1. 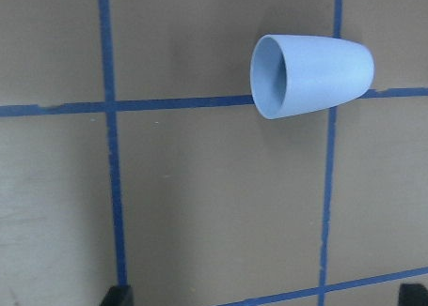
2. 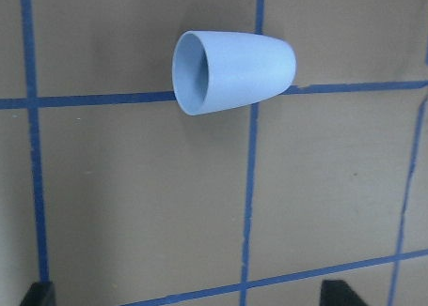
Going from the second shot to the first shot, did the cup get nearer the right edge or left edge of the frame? Right edge
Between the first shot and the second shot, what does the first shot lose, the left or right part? Right
